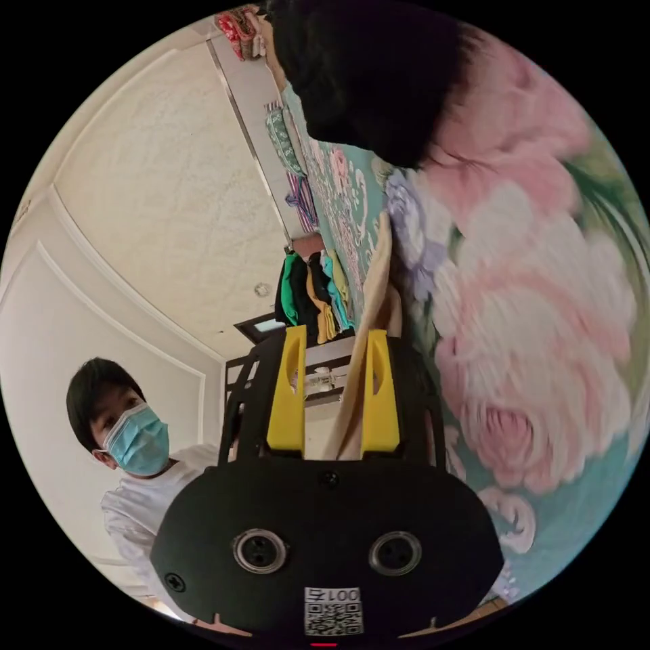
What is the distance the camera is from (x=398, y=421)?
65 mm

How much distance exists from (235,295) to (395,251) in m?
2.295

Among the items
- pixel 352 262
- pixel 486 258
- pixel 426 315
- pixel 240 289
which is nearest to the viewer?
pixel 486 258

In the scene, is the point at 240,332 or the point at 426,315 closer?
the point at 426,315

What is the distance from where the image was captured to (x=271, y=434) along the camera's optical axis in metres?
0.062

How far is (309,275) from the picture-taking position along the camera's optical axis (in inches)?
31.58

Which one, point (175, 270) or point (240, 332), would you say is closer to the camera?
point (175, 270)

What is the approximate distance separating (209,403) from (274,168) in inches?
128.58

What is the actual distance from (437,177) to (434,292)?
7.8 centimetres

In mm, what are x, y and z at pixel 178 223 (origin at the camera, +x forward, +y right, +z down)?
(1229, -1327, -979)

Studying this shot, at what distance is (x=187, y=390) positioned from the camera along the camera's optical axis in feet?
7.673

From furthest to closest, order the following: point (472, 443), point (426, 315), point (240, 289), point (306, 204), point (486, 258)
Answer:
point (240, 289) → point (306, 204) → point (426, 315) → point (472, 443) → point (486, 258)

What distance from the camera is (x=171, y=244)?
136.1 centimetres

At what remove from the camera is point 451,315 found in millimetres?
108

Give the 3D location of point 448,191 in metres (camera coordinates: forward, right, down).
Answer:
(0.071, 0.064, -0.074)

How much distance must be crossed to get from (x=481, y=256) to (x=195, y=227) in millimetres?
1996

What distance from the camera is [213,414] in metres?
2.678

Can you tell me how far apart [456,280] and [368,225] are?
18.6 cm

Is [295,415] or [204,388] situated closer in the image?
[295,415]

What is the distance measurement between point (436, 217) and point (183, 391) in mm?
3197

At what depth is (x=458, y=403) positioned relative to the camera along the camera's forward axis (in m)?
0.112

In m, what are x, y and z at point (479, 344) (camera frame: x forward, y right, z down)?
(0.084, 0.083, 0.007)

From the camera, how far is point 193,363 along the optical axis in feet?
8.459
